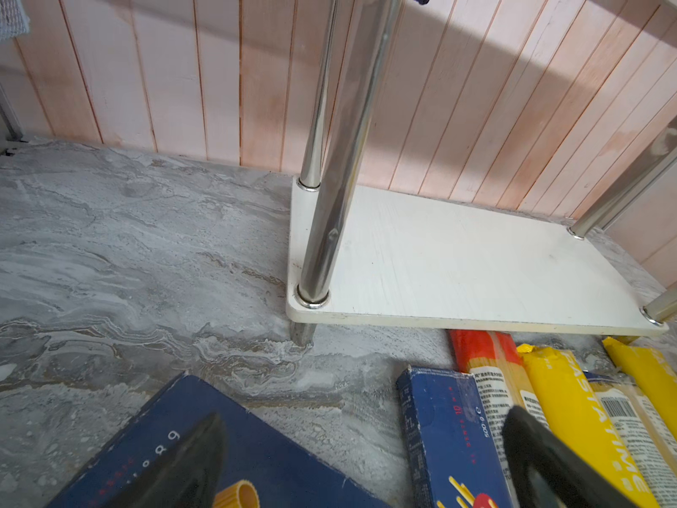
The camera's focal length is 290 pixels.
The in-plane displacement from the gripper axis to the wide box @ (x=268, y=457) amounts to 2.0in to the left and 2.9in down.
